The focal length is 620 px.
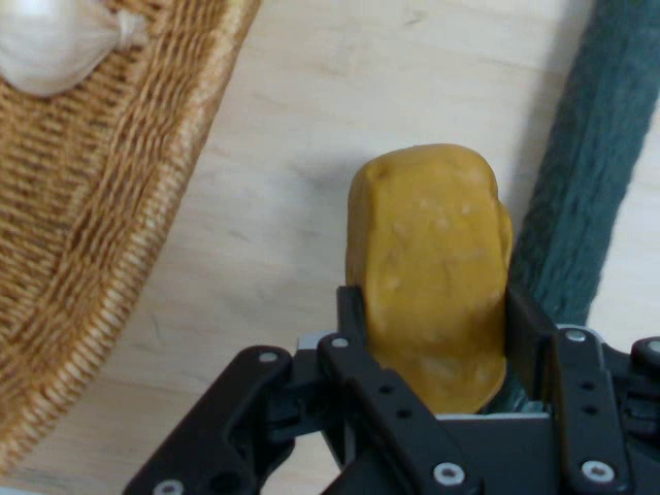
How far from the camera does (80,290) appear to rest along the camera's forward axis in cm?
23.2

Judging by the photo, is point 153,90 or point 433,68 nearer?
point 153,90

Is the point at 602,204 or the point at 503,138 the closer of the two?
the point at 602,204

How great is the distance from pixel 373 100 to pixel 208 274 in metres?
0.104

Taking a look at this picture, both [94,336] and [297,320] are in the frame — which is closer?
[94,336]

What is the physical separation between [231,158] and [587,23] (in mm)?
176

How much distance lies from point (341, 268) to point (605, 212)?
107 mm

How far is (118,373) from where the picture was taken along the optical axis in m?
0.242

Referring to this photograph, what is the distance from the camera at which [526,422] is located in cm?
11.8

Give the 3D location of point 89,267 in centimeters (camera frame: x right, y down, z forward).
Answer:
(-9.1, 0.8, 23.5)

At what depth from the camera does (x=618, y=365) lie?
0.147 meters

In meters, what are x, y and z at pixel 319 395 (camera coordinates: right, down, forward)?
(-0.003, 0.034, 0.143)

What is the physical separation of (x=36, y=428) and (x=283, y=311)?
10.5cm

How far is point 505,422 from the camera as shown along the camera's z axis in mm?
118

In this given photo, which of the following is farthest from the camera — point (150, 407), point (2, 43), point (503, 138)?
point (503, 138)

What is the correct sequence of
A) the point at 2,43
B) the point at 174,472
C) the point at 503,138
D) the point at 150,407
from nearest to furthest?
the point at 174,472, the point at 2,43, the point at 150,407, the point at 503,138

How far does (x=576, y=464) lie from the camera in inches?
3.71

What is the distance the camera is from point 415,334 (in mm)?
180

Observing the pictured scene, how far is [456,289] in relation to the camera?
0.181 meters

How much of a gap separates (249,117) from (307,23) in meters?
0.051

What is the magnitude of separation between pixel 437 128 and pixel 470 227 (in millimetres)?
102

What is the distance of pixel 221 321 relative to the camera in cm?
24.9

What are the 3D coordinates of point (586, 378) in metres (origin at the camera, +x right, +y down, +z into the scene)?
(0.049, 0.026, 0.122)
